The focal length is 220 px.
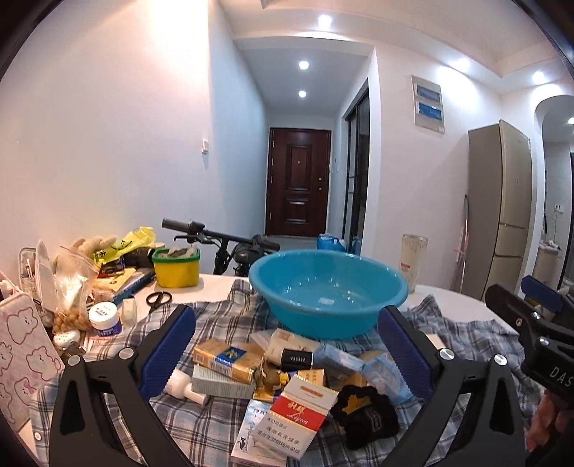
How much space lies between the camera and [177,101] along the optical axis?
0.868 meters

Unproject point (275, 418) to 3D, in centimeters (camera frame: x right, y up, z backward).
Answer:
(-1.2, -17.5, -16.8)

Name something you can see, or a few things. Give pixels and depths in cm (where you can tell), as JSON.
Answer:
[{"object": "gold box", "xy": [230, 359], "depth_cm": 24.3}, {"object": "white jar", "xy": [104, 318], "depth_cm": 28.7}, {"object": "blue plastic basin", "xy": [328, 291], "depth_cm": 57.1}, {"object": "yellow tub", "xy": [176, 268], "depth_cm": 52.8}, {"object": "bear-print pouch", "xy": [22, 352]}, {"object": "plaid cloth", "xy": [222, 316], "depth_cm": 42.1}]

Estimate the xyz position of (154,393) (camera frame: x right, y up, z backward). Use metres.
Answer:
(-0.050, -0.056, -0.057)

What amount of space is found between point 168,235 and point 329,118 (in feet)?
13.018

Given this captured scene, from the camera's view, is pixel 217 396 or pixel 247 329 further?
pixel 247 329

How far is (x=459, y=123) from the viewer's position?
1334mm

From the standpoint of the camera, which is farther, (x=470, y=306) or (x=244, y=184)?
(x=244, y=184)

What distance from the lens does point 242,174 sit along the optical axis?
7.815ft

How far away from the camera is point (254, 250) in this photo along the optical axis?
0.836m

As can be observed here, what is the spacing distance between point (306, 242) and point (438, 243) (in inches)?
105.61

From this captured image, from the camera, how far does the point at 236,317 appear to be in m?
0.403

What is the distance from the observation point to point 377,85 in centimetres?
140.3

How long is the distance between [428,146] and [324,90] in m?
1.868

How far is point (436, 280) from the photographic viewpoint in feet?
5.574

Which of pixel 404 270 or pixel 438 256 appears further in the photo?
pixel 438 256

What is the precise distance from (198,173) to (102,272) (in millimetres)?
1023

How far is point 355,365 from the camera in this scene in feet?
0.863
